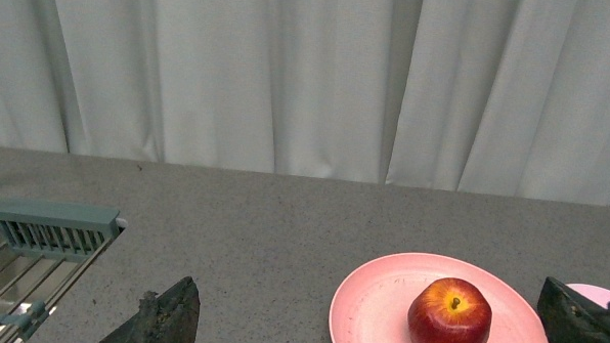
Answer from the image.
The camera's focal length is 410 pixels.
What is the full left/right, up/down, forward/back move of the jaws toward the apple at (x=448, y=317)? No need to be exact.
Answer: The fingertips need to go 103 millimeters right, 203 millimeters down and 200 millimeters forward.
